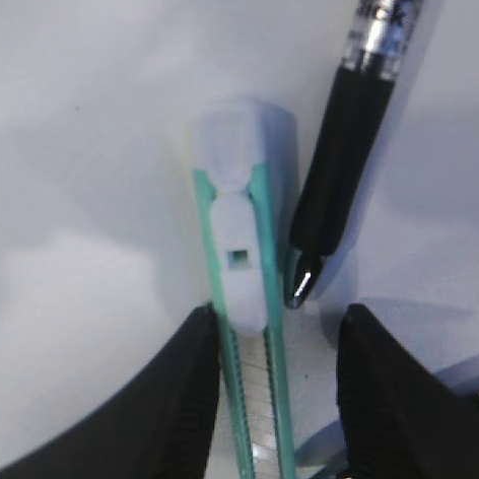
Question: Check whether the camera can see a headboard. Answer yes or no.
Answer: no

Question: Locate the knife and estimate the distance from the camera (mm).
Answer: (244, 327), 110 mm

Question: left/right + up/down from the tool axis to the black pen at (345, 165)
[mm] Answer in a sentence.
Answer: Move the gripper 15 mm to the right and 40 mm up.

